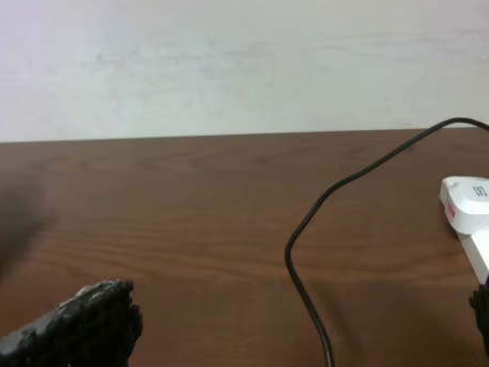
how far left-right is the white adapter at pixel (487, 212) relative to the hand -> right: 16.7 cm
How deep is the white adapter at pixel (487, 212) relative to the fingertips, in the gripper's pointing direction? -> 19.8 cm
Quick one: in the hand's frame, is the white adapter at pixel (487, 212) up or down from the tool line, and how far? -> down: 7.9 cm
